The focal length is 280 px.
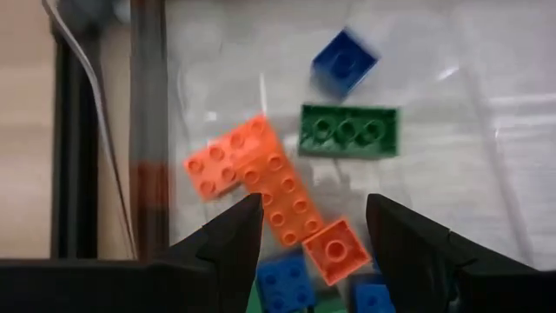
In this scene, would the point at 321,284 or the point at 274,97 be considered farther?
the point at 274,97

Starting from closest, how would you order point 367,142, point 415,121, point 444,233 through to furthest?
point 444,233
point 367,142
point 415,121

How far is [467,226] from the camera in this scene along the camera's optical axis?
0.665 feet

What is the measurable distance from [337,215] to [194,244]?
0.510 ft

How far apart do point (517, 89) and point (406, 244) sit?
212 mm

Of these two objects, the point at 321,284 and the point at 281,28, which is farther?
the point at 281,28

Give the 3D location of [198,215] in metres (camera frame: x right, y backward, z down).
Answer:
(-0.062, -0.213, 0.042)

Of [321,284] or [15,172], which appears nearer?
[321,284]

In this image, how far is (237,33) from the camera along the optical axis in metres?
0.222

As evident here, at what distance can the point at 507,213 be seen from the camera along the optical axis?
0.663 ft

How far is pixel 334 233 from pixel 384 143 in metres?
0.070

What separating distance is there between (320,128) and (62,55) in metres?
0.201

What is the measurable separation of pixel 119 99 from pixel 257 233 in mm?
182

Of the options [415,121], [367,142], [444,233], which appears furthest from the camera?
[415,121]

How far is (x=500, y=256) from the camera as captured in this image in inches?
2.37

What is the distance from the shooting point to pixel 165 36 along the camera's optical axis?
8.71 inches

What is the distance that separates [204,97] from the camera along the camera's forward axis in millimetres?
219

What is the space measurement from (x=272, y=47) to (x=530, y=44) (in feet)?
0.642

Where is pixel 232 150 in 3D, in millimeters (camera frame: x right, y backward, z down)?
(-33, -194, -6)

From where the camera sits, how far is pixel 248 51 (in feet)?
0.723

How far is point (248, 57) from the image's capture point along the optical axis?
0.220 metres

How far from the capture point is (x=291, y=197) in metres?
0.180

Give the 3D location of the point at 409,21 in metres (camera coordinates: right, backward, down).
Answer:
(0.100, -0.217, -0.107)
